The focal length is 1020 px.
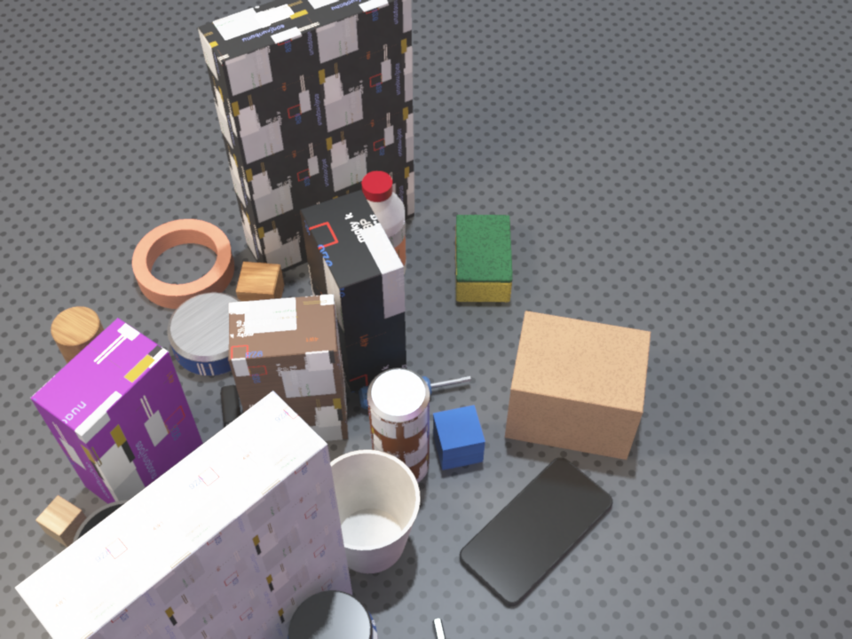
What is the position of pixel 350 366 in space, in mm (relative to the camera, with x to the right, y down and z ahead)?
(-73, 46, 984)

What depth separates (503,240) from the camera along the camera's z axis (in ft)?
3.556

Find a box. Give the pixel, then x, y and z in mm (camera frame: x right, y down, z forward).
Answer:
(578, 384), at (137, 59, 921)

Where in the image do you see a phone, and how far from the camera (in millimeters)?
(535,531), 929 millimeters

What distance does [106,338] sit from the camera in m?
0.862

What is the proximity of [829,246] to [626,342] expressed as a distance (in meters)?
0.335

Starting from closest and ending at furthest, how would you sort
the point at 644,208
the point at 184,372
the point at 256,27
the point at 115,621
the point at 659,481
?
the point at 115,621 → the point at 256,27 → the point at 659,481 → the point at 184,372 → the point at 644,208

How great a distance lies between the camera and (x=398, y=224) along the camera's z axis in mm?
1030

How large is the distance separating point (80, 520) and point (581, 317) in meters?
0.533

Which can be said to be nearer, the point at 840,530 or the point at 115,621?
the point at 115,621

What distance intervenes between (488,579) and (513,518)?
0.205 ft

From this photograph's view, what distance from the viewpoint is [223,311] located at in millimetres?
1038

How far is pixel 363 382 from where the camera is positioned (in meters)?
1.017

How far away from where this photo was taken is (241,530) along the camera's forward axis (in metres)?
0.637

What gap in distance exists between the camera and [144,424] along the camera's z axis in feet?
2.886

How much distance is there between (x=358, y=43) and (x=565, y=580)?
0.517 metres

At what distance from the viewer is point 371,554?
850mm

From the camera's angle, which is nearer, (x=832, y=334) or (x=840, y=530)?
(x=840, y=530)

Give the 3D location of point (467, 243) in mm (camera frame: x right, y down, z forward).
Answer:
(44, -80, 1082)
